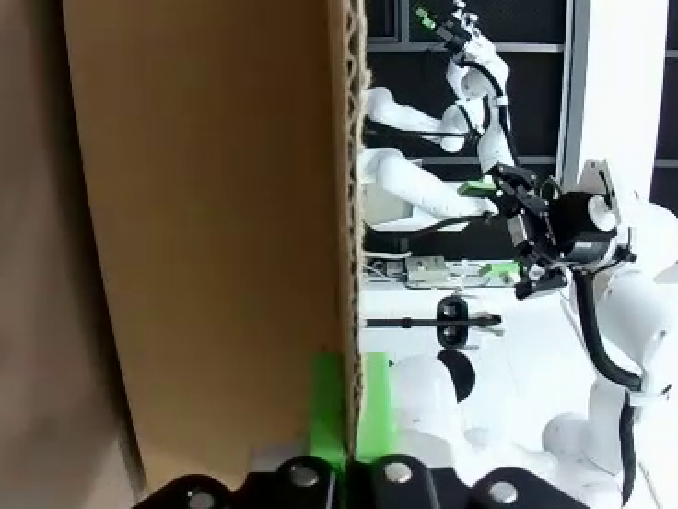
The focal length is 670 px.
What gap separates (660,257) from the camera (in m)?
0.77

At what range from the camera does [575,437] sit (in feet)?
3.43

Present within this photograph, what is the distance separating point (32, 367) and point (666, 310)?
27.51 inches

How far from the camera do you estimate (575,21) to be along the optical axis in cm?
425.9

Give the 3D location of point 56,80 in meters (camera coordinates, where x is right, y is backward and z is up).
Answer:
(-0.101, -0.217, 0.061)

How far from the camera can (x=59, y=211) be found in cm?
22.6

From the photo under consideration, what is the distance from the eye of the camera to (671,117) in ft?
15.14

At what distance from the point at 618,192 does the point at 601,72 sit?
4.25 metres

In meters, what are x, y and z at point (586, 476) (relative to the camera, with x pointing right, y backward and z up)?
(0.405, -1.004, -0.366)

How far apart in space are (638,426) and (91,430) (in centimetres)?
82.8

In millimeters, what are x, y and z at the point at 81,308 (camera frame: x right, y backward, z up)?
(-99, -246, -22)

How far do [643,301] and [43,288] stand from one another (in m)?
0.68

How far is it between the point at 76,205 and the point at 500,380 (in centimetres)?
418.9

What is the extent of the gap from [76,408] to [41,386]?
0.03 m

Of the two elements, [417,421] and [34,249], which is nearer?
[34,249]

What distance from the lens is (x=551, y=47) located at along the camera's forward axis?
439.6 cm

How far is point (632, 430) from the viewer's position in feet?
2.88

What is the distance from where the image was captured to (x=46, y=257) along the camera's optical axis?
21.6cm

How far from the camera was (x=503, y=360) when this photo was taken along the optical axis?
170.87 inches
